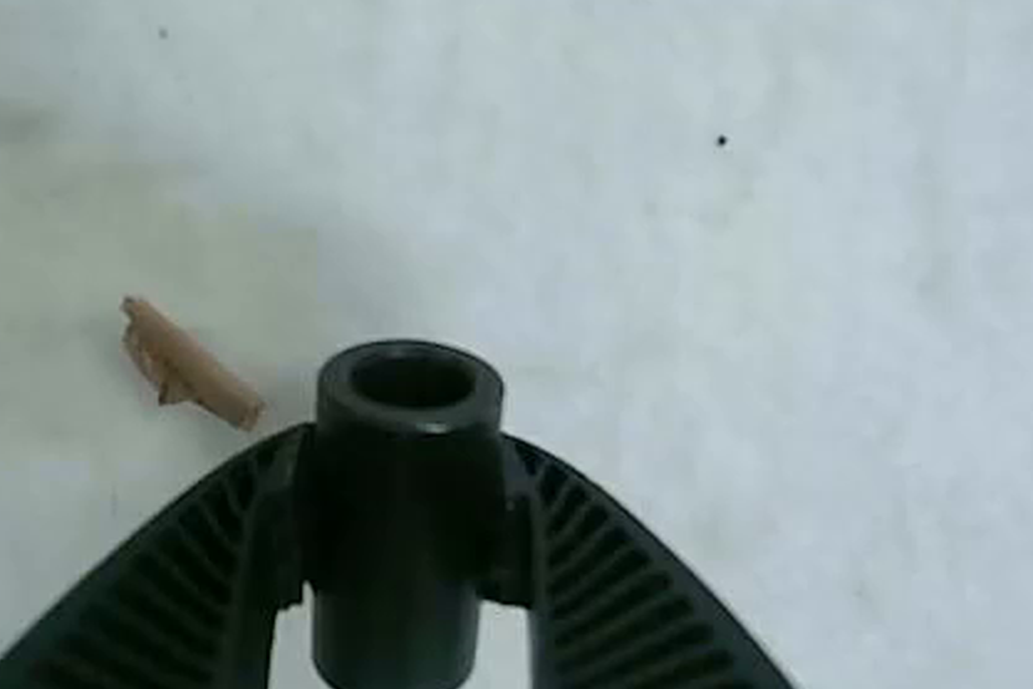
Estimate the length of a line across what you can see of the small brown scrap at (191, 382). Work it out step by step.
True size ≈ 2.0 cm
Edge pixels: (126, 327), (247, 430)
Apparent size = √((247 − 126)² + (430 − 327)²) = 159 px
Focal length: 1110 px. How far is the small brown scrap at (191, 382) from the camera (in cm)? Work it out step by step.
Distance from the camera = focal length × true size / apparent size = 1110 × 2.0 / 159 = 14.0 cm
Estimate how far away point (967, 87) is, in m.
0.14
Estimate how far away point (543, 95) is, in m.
0.14
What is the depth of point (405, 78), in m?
0.14
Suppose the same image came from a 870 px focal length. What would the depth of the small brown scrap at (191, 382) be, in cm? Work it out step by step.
Distance from the camera = focal length × true size / apparent size = 870 × 2.0 / 159 = 10.9 cm
